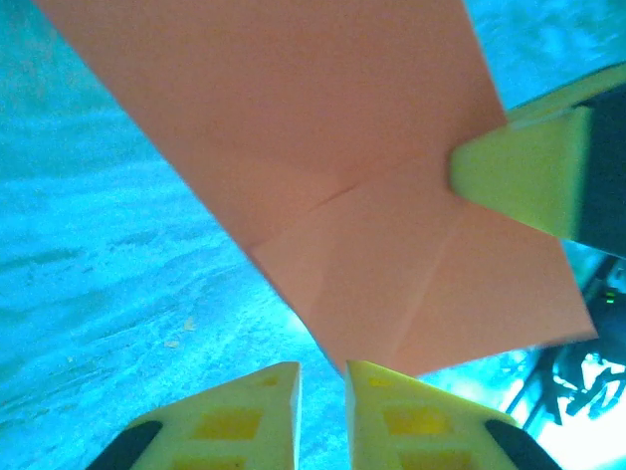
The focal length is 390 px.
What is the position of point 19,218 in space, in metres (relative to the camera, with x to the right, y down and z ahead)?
(-0.076, -0.004, 0.100)

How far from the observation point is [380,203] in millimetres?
134

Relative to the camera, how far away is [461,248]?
140 mm

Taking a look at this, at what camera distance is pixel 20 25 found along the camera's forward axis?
0.322 feet

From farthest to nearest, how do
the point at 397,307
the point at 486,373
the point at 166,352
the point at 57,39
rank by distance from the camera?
the point at 486,373, the point at 397,307, the point at 166,352, the point at 57,39

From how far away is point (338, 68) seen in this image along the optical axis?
12.1 cm

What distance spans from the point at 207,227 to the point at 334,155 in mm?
48

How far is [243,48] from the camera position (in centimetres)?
11.6

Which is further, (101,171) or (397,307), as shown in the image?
(397,307)

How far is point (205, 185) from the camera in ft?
0.421

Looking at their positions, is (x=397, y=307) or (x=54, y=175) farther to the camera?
(x=397, y=307)

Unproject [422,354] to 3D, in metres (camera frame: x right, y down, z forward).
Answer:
(0.044, 0.048, 0.155)

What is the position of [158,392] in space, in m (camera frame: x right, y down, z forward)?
(-0.049, 0.050, 0.123)

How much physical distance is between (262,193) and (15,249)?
6.9 centimetres

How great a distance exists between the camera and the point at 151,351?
0.122 meters

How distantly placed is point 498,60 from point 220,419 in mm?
251

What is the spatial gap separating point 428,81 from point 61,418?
0.147m

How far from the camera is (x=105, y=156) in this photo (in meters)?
0.111

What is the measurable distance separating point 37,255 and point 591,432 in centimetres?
46.9

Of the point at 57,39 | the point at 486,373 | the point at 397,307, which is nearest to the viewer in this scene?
the point at 57,39

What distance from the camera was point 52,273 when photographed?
105mm

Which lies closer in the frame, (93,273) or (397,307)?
(93,273)

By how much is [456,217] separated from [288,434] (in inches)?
3.92
